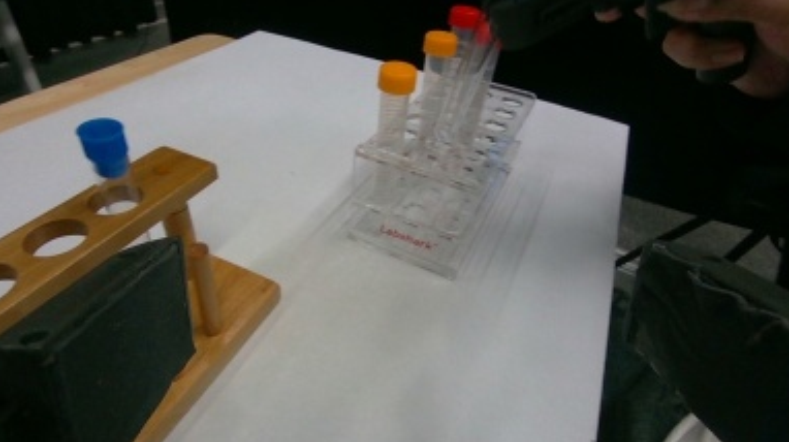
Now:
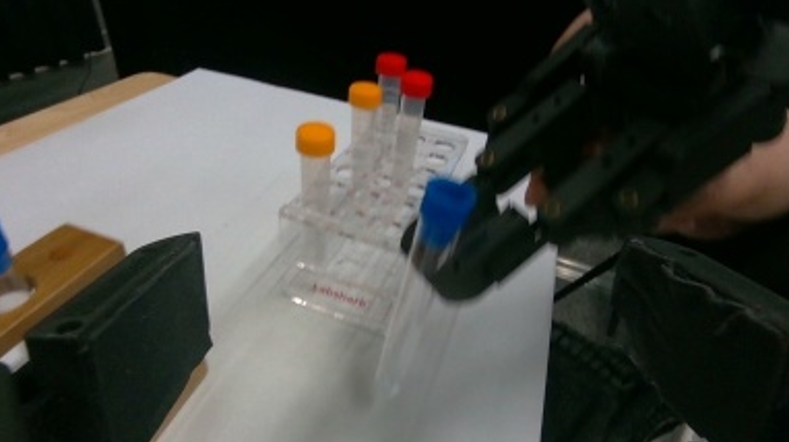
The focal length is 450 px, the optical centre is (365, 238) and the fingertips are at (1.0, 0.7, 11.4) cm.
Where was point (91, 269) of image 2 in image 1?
[187, 187]
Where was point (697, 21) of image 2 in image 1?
out of view
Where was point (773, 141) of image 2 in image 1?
out of view
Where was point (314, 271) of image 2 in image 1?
[383, 213]
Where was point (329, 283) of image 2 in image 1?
[396, 226]
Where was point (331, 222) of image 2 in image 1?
[405, 161]
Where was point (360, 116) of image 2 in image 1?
[434, 64]
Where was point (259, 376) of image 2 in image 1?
[325, 309]
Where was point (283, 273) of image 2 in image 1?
[352, 214]
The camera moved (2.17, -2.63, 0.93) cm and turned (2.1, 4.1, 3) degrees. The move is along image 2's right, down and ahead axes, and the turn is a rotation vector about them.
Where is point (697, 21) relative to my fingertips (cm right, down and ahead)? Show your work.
Match in image 1: out of view, so can't triangulate
Depth ≈ 12.9 cm
Right of the camera = (x - centre x) × depth / focal length = (697 - 365) × 12.9 / 450 = 9.5 cm
Down from the camera = (y - centre y) × depth / focal length = (21 - 238) × 12.9 / 450 = -6.2 cm
Offset = (right, down, depth) - fingertips = (9.5, -6.2, 12.9) - (1.0, 0.7, 11.4) = (8.5, -6.9, 1.5) cm
If I closed now, would that point be between the fingertips? no
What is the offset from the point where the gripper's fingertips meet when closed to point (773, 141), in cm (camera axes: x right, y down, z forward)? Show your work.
Match in image 1: out of view, so can't triangulate
Depth ≈ 13.8 cm
Right of the camera = (x - centre x) × depth / focal length = (773 - 365) × 13.8 / 450 = 12.5 cm
Down from the camera = (y - centre y) × depth / focal length = (141 - 238) × 13.8 / 450 = -3.0 cm
Offset = (right, down, depth) - fingertips = (12.5, -3.0, 13.8) - (1.0, 0.7, 11.4) = (11.5, -3.7, 2.4) cm
If I closed now, would that point be between the fingertips? no
